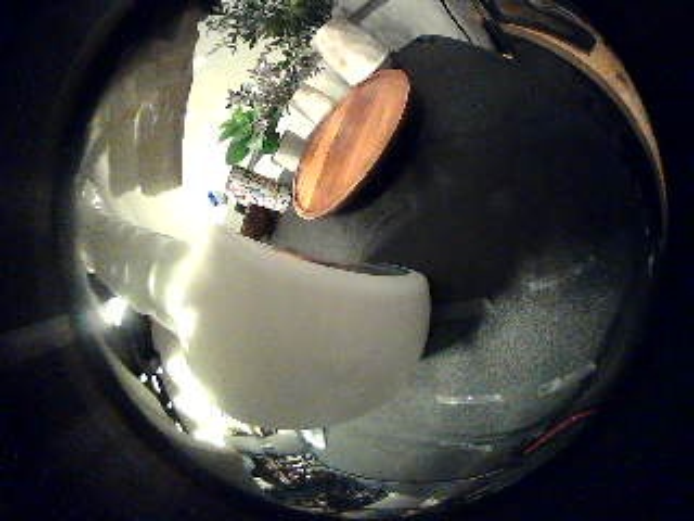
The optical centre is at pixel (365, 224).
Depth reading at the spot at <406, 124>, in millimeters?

Around 185 mm.

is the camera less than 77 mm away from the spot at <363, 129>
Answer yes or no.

no

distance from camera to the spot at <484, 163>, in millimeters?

111 mm or so.

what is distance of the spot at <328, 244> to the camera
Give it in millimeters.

Around 226 mm.

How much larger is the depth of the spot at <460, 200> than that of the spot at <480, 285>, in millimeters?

It's 26 mm deeper.

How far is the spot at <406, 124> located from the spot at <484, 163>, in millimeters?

roughly 116 mm

